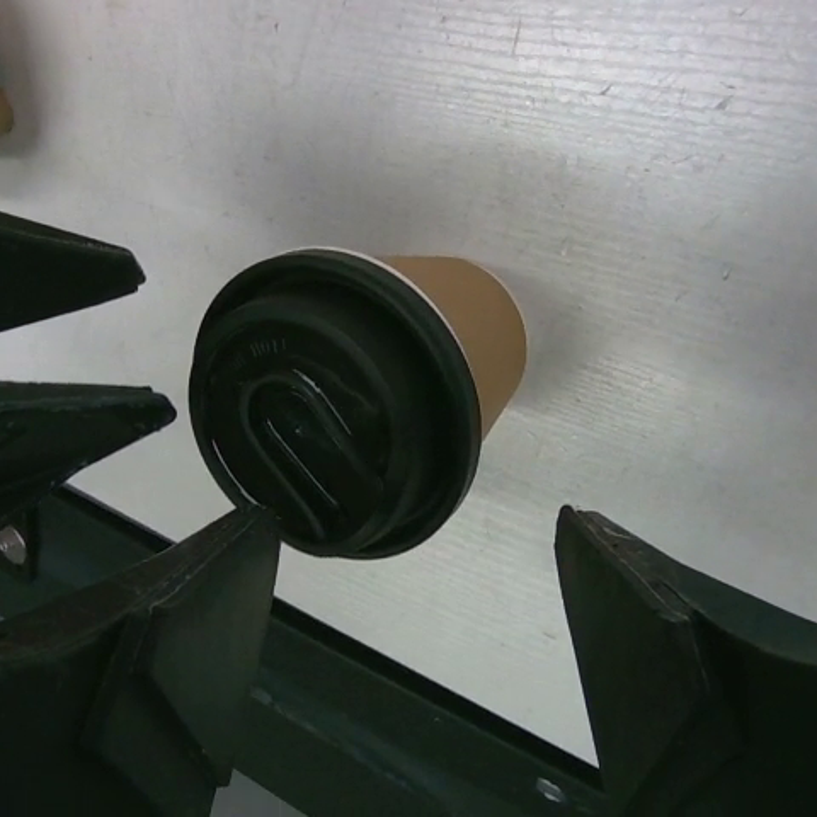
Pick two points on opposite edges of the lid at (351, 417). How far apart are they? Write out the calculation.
Actual size ≈ 8.5 cm
Edges: (210, 310), (459, 499)
Size in the image = √((459 − 210)² + (499 − 310)²) = 313 px
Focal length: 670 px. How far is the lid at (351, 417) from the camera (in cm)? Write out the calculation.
Depth = focal length × actual size / size in the image = 670 × 8.5 / 313 = 18.2 cm
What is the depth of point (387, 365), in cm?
15.8
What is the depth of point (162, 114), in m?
0.298
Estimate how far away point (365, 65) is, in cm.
25.0
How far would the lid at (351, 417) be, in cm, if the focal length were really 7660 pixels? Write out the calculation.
Depth = focal length × actual size / size in the image = 7660 × 8.5 / 313 = 208.0 cm
